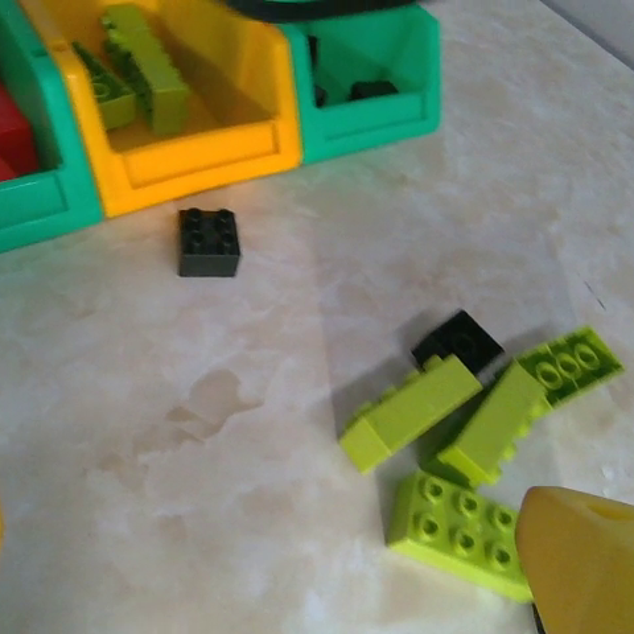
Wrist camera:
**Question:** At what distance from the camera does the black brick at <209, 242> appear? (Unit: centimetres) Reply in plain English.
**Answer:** From the viewpoint of this photo, the black brick at <209, 242> is 27.2 centimetres away.

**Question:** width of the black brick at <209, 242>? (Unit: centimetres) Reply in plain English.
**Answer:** The black brick at <209, 242> is approximately 3.1 centimetres in width.

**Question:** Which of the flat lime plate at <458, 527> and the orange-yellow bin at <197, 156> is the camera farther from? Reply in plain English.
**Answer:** Of the flat lime plate at <458, 527> and the orange-yellow bin at <197, 156>, the more remote from the camera is the orange-yellow bin.

